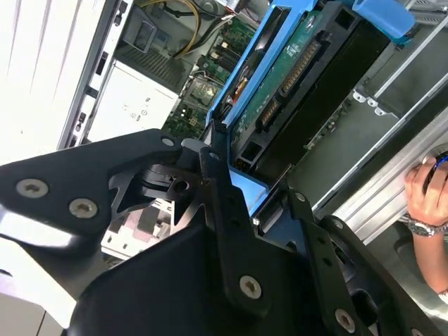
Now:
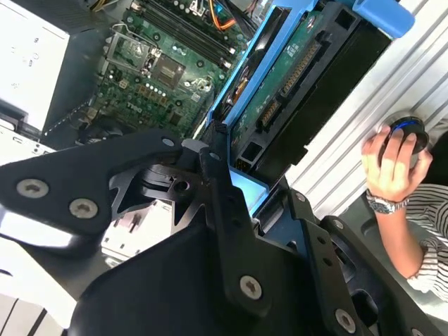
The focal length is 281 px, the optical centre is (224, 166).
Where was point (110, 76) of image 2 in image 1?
[182, 114]
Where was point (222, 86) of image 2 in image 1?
hidden
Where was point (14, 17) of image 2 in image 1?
[132, 81]
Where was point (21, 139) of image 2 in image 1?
hidden
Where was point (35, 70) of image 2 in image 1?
[141, 124]
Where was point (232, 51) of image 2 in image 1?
hidden
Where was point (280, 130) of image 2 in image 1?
moved
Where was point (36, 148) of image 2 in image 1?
hidden
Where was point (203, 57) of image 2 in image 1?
hidden
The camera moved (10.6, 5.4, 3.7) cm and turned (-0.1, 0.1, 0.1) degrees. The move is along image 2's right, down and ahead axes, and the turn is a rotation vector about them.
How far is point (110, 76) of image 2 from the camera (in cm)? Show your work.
Match in image 1: (182, 114)
Lens distortion: small
Corrected for the turn = (182, 114) rotated by (0.1, -0.1, -0.1) degrees = (181, 114)
Disparity in x = 181 - 110 = 71 px
Pixels from centre = 181 - 224 = -43 px
Depth = (focal length × move right - pixels from centre × move ahead) / disparity = (281 × 10.6 - (-43) × 3.7) / 71 = (2978.6 - (-159.1)) / 71 = 3137.7 / 71 = 44.2 cm
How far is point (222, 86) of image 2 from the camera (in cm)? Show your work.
Match in image 1: hidden, so can't triangulate
Depth by eye ≈ 45.2 cm
